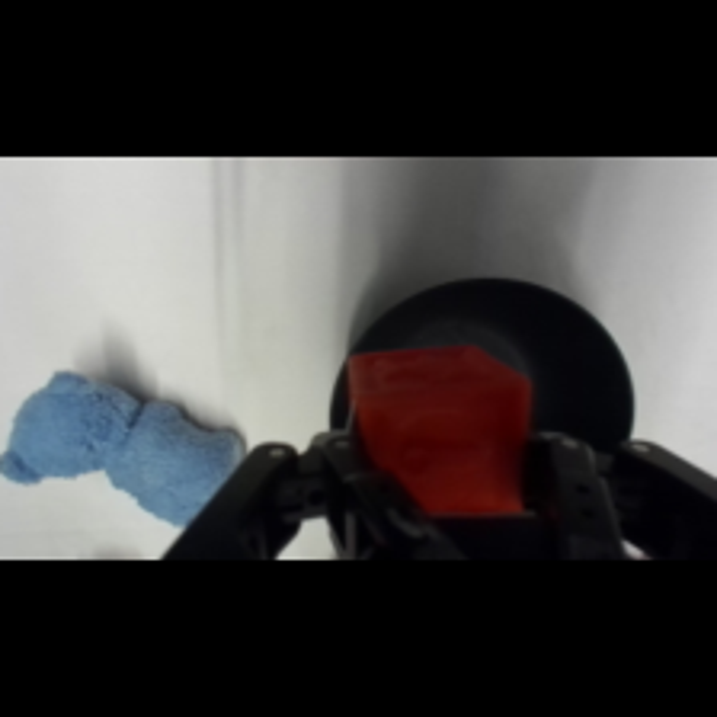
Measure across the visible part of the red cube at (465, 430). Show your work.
Physical size ≈ 5.1 cm
Opposite edges: (360, 430), (526, 430)
Size in pixels = 526 − 360 = 166 px
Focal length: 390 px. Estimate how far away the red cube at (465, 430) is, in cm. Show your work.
Distance from the camera = focal length × physical size ÷ size in pixels = 390 × 5.1 ÷ 166 = 12.0 cm
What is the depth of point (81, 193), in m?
0.275
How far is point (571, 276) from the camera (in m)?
0.258
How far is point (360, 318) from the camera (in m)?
0.279
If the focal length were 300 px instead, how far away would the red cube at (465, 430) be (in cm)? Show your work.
Distance from the camera = focal length × physical size ÷ size in pixels = 300 × 5.1 ÷ 166 = 9.2 cm
